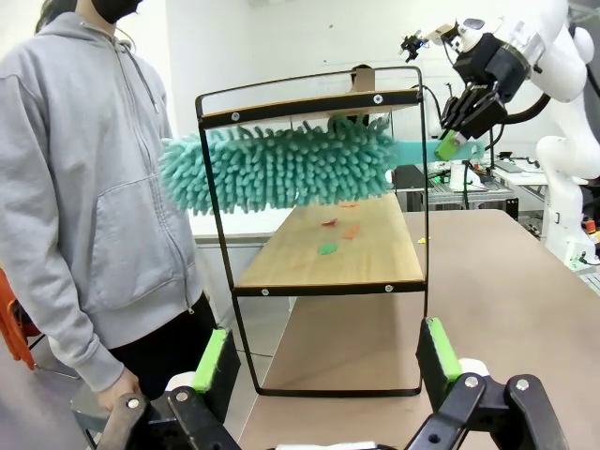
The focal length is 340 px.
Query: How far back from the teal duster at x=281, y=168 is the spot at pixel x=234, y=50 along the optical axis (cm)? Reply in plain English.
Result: 219.0 cm farther.
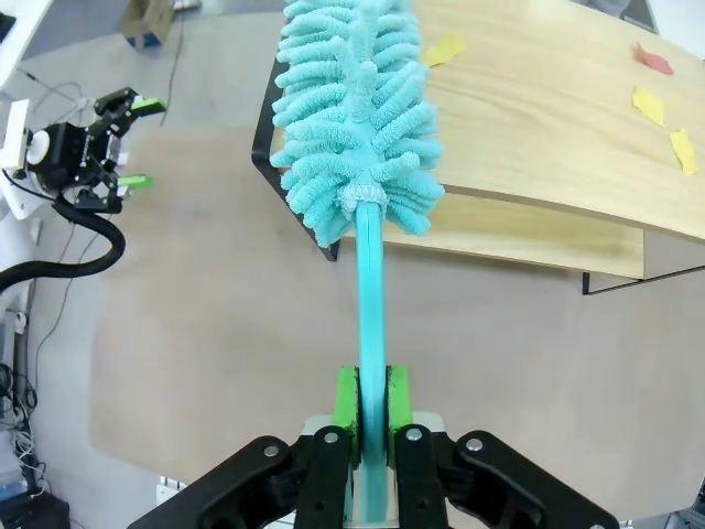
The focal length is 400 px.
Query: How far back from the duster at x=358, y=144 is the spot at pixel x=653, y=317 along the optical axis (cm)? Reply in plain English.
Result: 32.7 cm farther.
